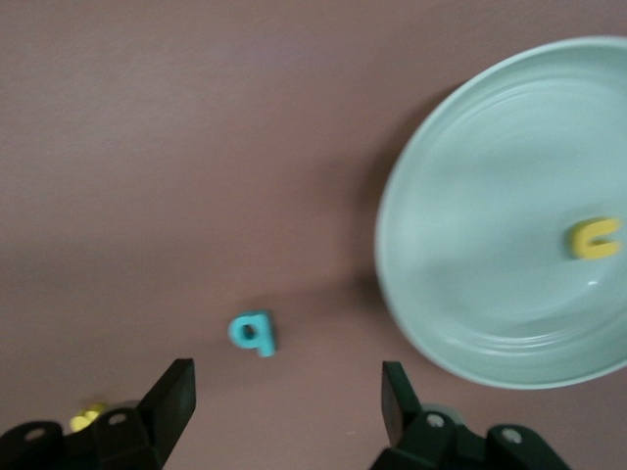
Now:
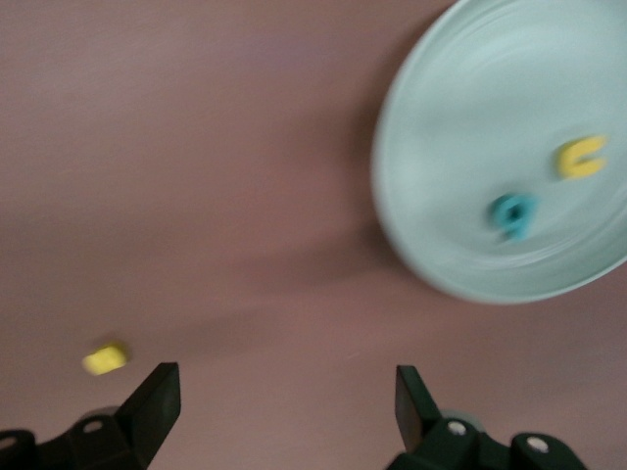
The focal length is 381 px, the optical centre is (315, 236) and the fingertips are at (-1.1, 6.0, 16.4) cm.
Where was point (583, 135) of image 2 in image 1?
[597, 216]
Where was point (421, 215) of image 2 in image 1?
[416, 275]
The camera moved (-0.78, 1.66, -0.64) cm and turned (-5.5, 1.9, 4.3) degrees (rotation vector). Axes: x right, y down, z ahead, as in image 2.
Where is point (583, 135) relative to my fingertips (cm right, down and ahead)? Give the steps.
Same point in image 1: (597, 216)
Lens distortion: small
Without the rotation = (597, 216) rotated by (5.5, -1.9, -4.3) degrees = (578, 159)
Parallax in y = 159 - 135 = 24 px
Pixels from centre = 159 - 236 = -77 px
Depth = (focal length * move down - pixels from centre * move ahead) / parallax = (381 * 1.66 - (-77) * (-0.64)) / 24 = (632.46 - 49.28) / 24 = 583.18 / 24 = 24.3 cm
Right of the camera ~ 17.3 cm
Down from the camera ~ -6.5 cm
Offset = (right, down, depth) - fingertips = (17.3, -6.5, 24.3) - (-1.1, 6.0, 16.4) = (18.4, -12.5, 7.9) cm
Would closing now pinch that exact spot? no
